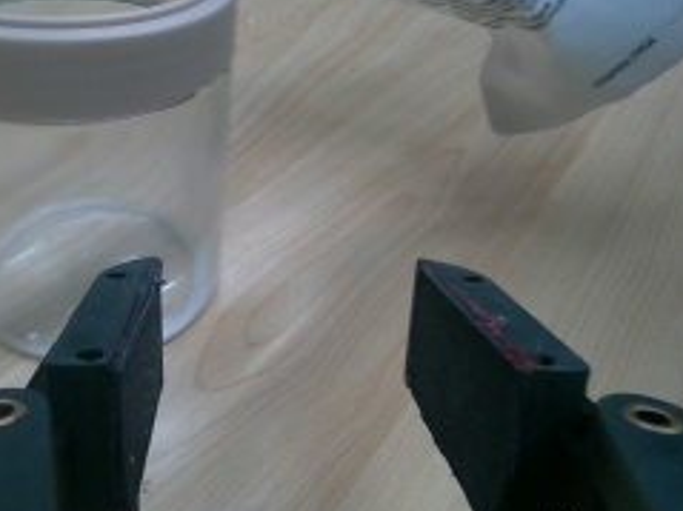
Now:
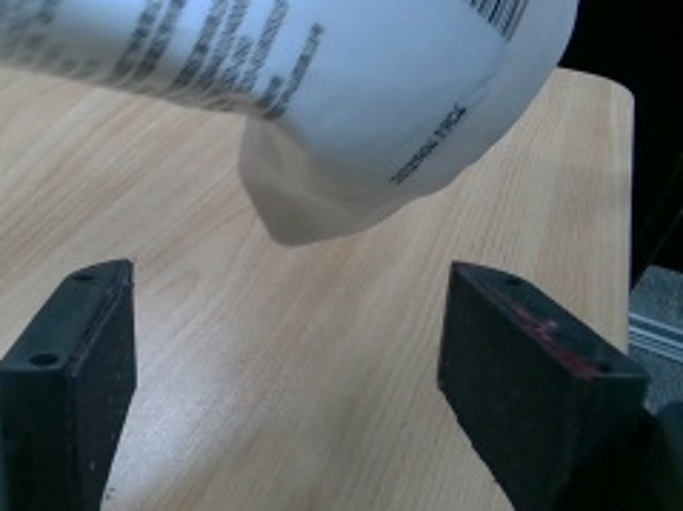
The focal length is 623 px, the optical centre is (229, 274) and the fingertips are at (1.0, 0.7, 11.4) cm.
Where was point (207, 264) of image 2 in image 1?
[421, 191]
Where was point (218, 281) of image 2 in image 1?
[432, 204]
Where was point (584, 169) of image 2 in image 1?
out of view
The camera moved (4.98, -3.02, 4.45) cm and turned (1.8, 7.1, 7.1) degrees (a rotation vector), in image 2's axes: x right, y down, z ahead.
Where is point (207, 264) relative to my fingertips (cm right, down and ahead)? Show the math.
Same point in image 1: (421, 191)
Lens distortion: small
Without the rotation = (421, 191) rotated by (-1.8, -7.1, -7.1) degrees = (329, 195)
Parallax in x = 329 − 207 = 122 px
Pixels from centre = 329 − 229 = 100 px
Depth = (focal length × move right − pixels from centre × move ahead) / parallax = (623 × 4.98 − 100 × 4.45) / 122 = (3102.54 − 445) / 122 = 2657.54 / 122 = 21.8 cm
Right of the camera = (x − centre x) × depth / focal length = (207 − 229) × 21.8 / 623 = -0.8 cm
Down from the camera = (y − centre y) × depth / focal length = (264 − 274) × 21.8 / 623 = -0.3 cm
Offset = (right, down, depth) − fingertips = (-0.8, -0.3, 21.8) − (1.0, 0.7, 11.4) = (-1.8, -1.0, 10.4) cm
Would the fingertips close on that exact spot? no
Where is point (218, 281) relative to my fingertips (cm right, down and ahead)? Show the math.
Same point in image 1: (432, 204)
Lens distortion: small
Without the rotation = (432, 204) rotated by (-1.8, -7.1, -7.1) degrees = (341, 207)
Parallax in x = 341 − 218 = 123 px
Pixels from centre = 341 − 229 = 112 px
Depth = (focal length × move right − pixels from centre × move ahead) / parallax = (623 × 4.98 − 112 × 4.45) / 123 = (3102.54 − 498.4) / 123 = 2604.14 / 123 = 21.2 cm
Right of the camera = (x − centre x) × depth / focal length = (218 − 229) × 21.2 / 623 = -0.4 cm
Down from the camera = (y − centre y) × depth / focal length = (281 − 274) × 21.2 / 623 = 0.2 cm
Offset = (right, down, depth) − fingertips = (-0.4, 0.2, 21.2) − (1.0, 0.7, 11.4) = (-1.4, -0.5, 9.8) cm
Would the fingertips close on that exact spot? no
